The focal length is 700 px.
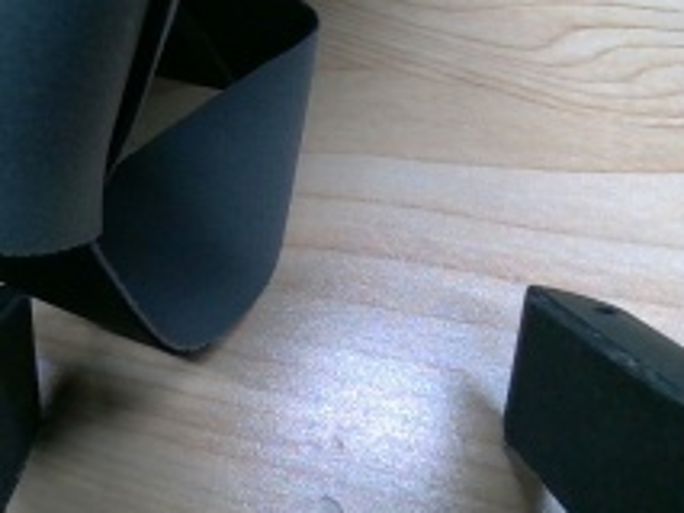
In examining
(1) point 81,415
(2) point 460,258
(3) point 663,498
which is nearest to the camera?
(3) point 663,498

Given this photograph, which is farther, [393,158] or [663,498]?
[393,158]

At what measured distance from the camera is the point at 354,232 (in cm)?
12.5

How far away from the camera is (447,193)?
132 millimetres

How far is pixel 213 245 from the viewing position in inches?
4.21

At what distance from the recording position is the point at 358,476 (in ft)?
0.33

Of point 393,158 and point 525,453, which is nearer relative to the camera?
point 525,453

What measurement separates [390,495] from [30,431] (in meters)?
0.05

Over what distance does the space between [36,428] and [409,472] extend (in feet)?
0.18

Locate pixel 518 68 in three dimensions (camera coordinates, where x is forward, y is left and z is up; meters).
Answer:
(0.152, -0.034, 0.038)

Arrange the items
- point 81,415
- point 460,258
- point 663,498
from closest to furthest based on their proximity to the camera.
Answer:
point 663,498 < point 81,415 < point 460,258

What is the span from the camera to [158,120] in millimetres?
131

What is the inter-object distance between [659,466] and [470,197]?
0.226 feet

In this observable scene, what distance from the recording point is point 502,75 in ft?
0.49

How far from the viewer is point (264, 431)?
0.10m

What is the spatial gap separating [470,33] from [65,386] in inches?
4.31

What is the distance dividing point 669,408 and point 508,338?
0.05 metres

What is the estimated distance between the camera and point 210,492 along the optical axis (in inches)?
3.80

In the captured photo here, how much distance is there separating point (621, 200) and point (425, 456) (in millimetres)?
63

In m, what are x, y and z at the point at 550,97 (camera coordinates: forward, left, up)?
(0.149, -0.040, 0.031)

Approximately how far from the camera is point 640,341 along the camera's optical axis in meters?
0.08

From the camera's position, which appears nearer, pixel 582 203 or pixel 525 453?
pixel 525 453

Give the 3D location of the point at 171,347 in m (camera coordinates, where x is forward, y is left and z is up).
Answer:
(0.100, 0.025, -0.013)
